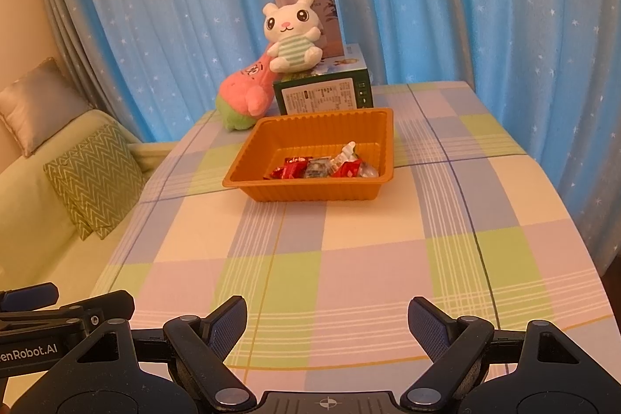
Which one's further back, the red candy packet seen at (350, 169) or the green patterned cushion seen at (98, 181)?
The green patterned cushion.
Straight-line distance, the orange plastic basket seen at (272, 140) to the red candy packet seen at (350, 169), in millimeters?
215 mm.
